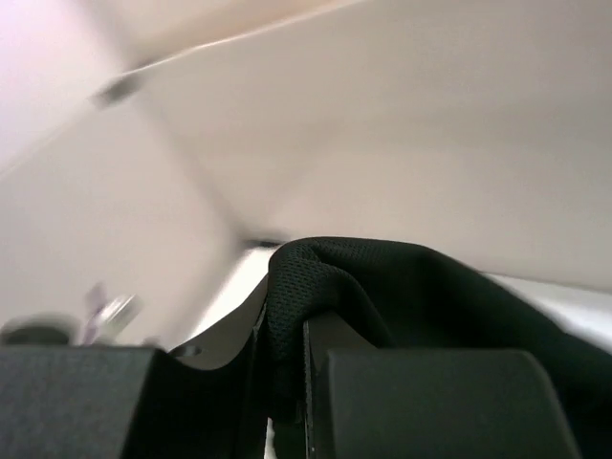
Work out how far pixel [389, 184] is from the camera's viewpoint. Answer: 0.681 m
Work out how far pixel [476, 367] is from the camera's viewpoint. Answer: 0.032 m
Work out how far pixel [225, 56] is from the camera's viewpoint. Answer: 0.630 m
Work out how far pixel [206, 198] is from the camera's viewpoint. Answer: 1.024 m
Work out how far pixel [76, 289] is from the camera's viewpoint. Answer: 0.799 m
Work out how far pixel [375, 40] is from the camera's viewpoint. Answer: 0.475 m
